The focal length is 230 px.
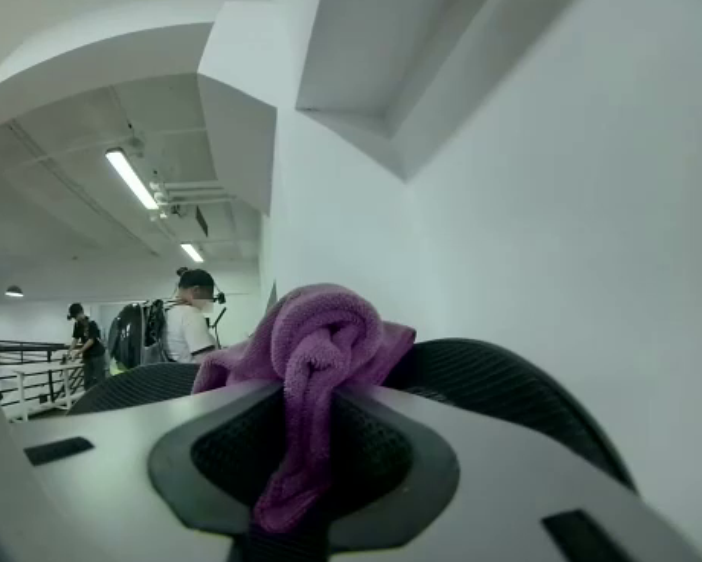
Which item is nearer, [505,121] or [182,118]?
[505,121]

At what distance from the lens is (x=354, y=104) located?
0.331 m

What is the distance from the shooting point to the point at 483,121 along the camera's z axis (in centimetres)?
22.3

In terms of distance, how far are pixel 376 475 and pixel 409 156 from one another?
39.8 centimetres

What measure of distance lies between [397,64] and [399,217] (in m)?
0.235

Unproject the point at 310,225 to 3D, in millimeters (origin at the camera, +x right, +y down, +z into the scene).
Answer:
(-53, -74, 298)

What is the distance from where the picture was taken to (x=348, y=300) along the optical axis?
0.333 feet

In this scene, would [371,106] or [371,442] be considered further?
[371,106]

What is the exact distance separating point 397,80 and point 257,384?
1.408 ft

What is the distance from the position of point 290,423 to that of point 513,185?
282mm

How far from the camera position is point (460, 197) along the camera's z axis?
11.03 inches

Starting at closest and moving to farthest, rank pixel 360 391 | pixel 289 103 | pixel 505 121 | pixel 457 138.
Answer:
pixel 360 391 < pixel 505 121 < pixel 457 138 < pixel 289 103

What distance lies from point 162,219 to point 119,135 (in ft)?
4.830

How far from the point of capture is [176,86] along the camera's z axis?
1.265 meters

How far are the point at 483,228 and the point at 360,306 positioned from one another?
0.229m

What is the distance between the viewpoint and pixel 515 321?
0.230m

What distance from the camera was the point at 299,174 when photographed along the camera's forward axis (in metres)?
0.307

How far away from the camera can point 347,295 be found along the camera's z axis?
0.334ft

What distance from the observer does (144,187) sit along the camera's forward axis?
1.966m

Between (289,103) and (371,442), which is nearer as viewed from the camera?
(371,442)

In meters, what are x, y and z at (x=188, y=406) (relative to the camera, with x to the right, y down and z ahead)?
(-0.053, 0.044, 0.060)

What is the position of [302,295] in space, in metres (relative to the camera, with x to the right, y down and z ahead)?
(-0.021, 0.007, 0.102)

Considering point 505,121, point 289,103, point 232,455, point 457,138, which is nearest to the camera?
point 232,455
